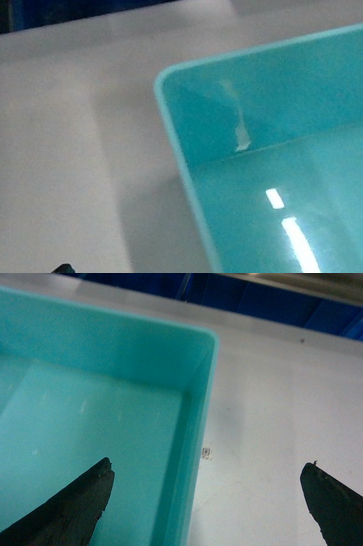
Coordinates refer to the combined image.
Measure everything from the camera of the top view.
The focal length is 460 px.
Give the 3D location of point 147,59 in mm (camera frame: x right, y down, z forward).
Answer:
(-28, -62, 382)

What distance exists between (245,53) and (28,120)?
0.19m

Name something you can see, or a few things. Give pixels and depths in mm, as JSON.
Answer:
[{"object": "turquoise tub", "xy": [355, 266], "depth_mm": 277}]

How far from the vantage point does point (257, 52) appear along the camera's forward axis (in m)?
0.24

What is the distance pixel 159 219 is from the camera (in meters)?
0.30

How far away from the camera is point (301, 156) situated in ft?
1.04

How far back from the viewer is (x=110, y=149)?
33.5 centimetres

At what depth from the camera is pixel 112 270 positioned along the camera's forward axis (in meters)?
0.29

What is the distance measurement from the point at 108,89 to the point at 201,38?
0.09m

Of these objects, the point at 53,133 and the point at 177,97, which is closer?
the point at 177,97

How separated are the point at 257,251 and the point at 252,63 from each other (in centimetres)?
11.8

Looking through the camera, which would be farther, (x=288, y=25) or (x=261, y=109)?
(x=288, y=25)

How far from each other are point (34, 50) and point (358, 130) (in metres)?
0.26

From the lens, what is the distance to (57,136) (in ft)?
1.13

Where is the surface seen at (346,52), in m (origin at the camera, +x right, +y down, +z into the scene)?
(0.094, -0.048, 0.259)

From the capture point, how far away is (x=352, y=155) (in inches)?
12.51

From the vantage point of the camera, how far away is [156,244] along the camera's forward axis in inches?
11.55
